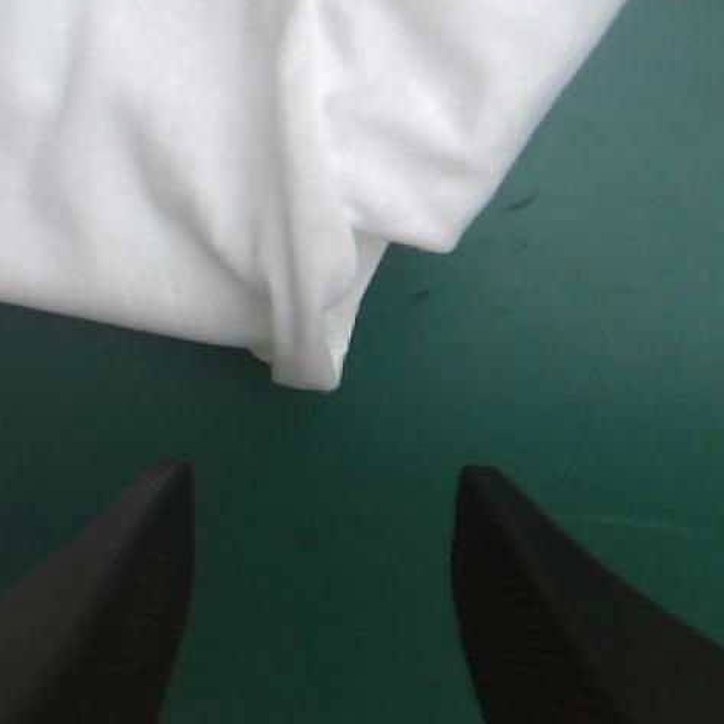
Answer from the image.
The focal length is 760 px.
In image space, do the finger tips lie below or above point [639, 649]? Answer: Above
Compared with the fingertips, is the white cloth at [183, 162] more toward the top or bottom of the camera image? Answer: Top
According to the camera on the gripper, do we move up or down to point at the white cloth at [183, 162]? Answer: Up
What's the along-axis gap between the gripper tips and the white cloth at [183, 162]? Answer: 65 mm
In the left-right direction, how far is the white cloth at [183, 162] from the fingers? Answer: Left 31 mm
